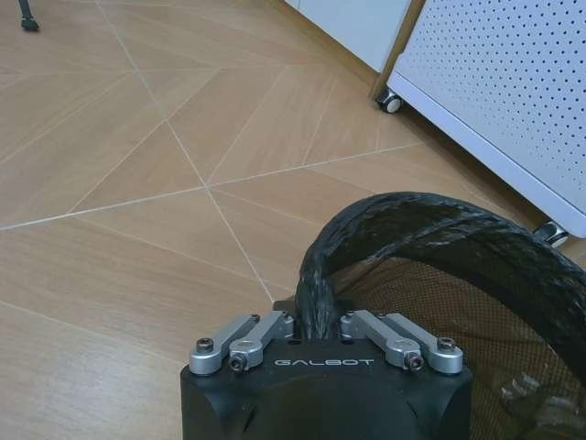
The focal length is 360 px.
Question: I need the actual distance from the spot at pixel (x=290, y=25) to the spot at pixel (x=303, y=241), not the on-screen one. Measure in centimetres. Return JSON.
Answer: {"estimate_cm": 95.0}

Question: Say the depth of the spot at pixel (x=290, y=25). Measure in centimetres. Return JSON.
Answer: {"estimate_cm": 121.2}

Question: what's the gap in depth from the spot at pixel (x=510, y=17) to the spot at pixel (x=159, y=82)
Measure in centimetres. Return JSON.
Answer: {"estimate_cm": 14.9}

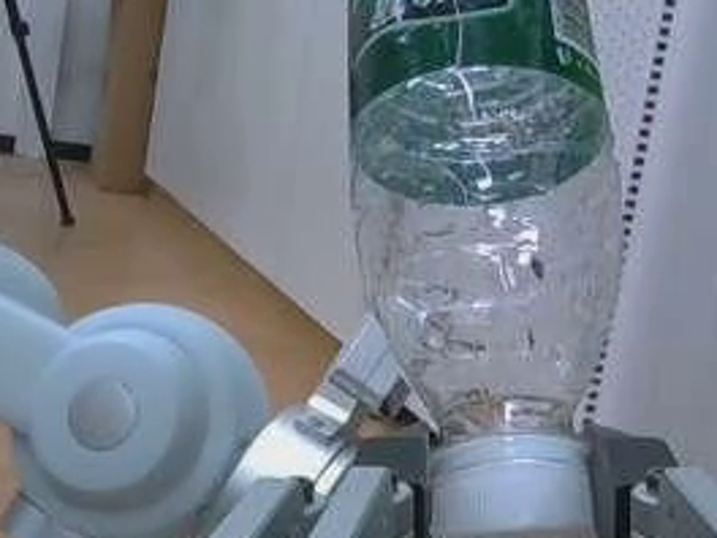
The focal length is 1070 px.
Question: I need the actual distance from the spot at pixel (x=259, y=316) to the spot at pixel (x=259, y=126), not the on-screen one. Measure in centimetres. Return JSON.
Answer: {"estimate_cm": 36.9}

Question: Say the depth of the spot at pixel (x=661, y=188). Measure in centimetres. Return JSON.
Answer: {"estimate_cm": 99.5}

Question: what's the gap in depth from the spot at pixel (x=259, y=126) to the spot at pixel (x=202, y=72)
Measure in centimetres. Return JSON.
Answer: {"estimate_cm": 41.9}

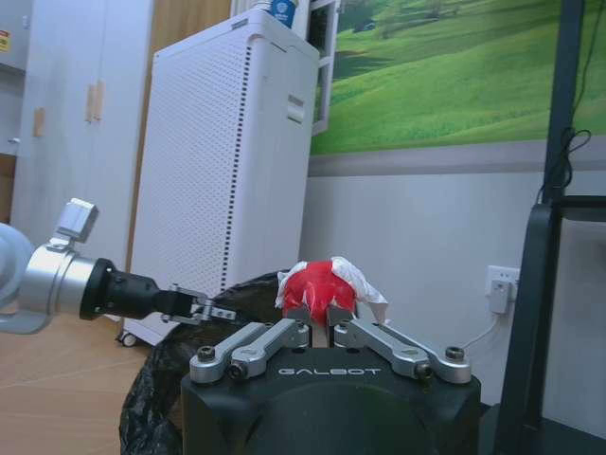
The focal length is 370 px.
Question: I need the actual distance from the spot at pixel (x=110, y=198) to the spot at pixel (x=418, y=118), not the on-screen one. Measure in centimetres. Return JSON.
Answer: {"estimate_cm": 116.9}

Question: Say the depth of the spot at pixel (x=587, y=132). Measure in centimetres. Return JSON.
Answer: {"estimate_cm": 88.6}

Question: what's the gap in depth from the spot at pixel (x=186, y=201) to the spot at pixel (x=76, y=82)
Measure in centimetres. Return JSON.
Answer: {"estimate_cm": 61.8}

